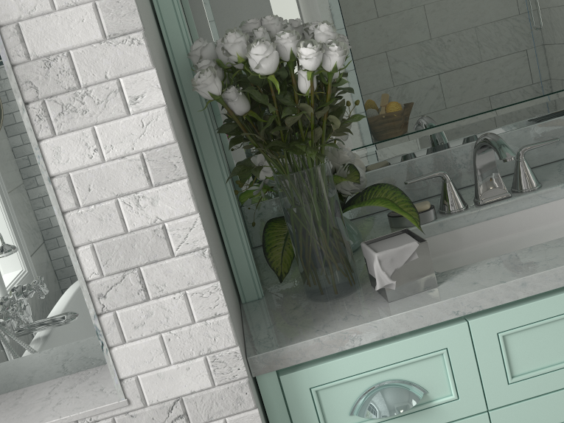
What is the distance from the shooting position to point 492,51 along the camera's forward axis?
6.45ft

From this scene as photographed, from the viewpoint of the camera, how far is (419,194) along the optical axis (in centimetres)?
203

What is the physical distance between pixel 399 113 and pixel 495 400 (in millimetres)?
904

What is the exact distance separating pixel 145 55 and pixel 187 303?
0.46 m

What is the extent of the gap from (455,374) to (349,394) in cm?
22

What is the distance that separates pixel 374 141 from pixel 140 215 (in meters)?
1.01

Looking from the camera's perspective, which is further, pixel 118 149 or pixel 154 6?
pixel 154 6

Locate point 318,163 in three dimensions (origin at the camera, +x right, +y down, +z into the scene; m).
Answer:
(0.08, -0.11, 1.49)

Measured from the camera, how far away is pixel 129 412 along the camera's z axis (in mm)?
1253

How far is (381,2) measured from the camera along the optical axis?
1900 mm

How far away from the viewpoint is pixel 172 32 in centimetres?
144

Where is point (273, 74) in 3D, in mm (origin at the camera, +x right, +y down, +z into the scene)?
(-18, -271, 1276)

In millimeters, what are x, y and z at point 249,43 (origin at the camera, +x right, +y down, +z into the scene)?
(-65, -334, 1283)

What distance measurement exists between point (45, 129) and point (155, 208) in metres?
0.23

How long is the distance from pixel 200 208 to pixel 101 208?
183 millimetres

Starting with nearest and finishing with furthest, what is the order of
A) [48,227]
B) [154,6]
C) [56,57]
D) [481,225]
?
[56,57]
[48,227]
[154,6]
[481,225]

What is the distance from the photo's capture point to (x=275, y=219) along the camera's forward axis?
1714mm

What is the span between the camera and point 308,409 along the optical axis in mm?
1372

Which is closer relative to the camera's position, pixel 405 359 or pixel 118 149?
pixel 118 149

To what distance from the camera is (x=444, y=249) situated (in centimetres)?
184

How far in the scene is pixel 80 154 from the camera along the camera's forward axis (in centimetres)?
113

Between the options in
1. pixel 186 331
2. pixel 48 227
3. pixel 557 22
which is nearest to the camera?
pixel 186 331

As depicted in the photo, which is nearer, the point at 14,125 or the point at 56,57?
the point at 56,57
